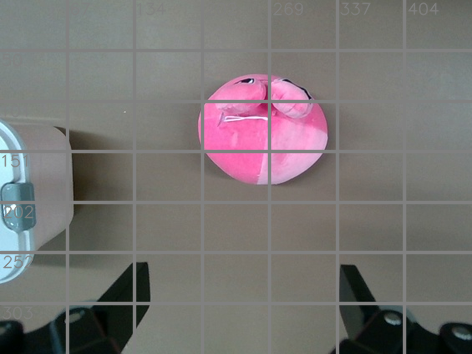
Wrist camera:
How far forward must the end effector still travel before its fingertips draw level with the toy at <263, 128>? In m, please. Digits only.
0.252
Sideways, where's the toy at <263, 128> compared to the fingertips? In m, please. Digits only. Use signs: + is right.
+0.006
